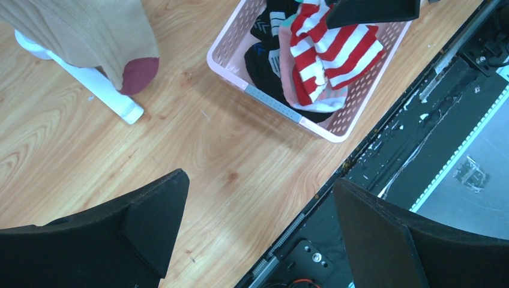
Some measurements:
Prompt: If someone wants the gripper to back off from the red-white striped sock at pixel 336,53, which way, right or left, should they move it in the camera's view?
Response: Left.

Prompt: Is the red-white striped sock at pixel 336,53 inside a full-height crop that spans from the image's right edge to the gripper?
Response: Yes.

